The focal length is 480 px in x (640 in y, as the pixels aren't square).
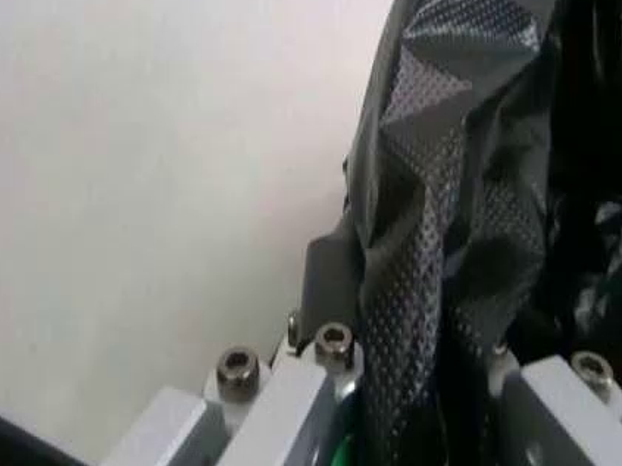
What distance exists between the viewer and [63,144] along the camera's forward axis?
1.238 ft

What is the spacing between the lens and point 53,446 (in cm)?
47.4

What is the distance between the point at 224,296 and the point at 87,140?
0.148m

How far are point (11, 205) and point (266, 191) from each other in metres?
0.201

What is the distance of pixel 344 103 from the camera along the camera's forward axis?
0.388m

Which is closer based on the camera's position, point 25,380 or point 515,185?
point 515,185

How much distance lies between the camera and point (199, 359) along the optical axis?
0.459 meters

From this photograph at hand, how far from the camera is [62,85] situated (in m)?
0.362

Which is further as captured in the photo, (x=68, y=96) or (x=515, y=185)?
(x=68, y=96)

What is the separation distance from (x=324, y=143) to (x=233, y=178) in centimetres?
7.9

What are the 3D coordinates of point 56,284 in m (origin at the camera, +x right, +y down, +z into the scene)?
(-0.215, 0.033, 0.417)

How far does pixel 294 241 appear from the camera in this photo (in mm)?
426

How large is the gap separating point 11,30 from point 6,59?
1.7 cm

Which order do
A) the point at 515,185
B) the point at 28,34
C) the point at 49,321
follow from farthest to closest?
the point at 49,321 → the point at 28,34 → the point at 515,185

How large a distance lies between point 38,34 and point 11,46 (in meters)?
0.021

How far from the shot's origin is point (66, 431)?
471mm

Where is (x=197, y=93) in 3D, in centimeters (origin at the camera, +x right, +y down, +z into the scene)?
(-8.7, -8.1, 37.4)

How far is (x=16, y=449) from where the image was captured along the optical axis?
1.540ft

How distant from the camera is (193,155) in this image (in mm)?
391

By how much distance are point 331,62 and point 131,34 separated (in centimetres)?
14.9

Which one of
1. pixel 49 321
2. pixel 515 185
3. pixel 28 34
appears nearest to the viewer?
pixel 515 185

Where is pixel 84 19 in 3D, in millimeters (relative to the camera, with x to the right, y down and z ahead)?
(-162, -115, 349)
